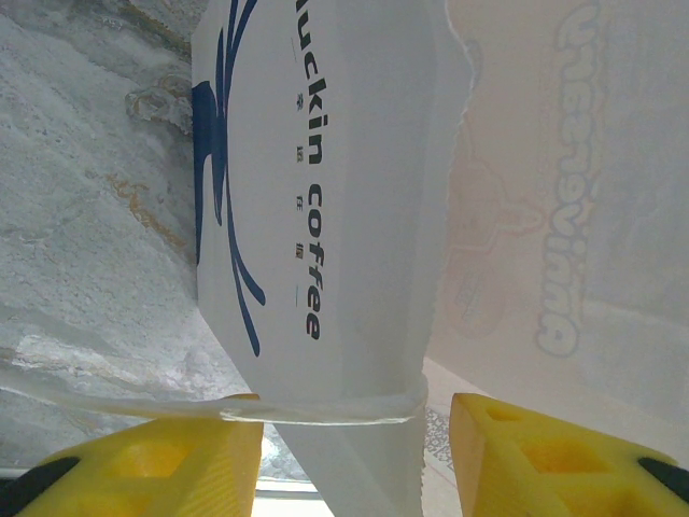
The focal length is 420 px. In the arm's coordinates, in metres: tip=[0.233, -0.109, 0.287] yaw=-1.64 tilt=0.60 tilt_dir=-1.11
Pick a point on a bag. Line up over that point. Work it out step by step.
Bag: at (324, 162)
Where the gripper would land: (355, 418)
Error right in the picture ≈ 0.014 m (measured parallel to the ground, though from here the point appears left of the landing spot)
Error up in the picture ≈ 0.058 m
Picture right, in the arm's axes = (cos(yaw), sin(yaw)) = (cos(-1.64), sin(-1.64)) = (-0.069, -0.998)
Picture up, in the arm's axes = (-sin(yaw), cos(yaw)) = (0.998, -0.069)
Move = error right × picture right + error up × picture up = 0.014 × (-0.069, -0.998) + 0.058 × (0.998, -0.069) = (0.057, -0.018) m
Goal = tip + move = (0.233, -0.109) + (0.057, -0.018) = (0.290, -0.127) m
Length of the move = √(0.057² + (-0.018)²) = 0.060 m
Already lined up (within 0.02 m)? 0.060 ≥ 0.02, so no
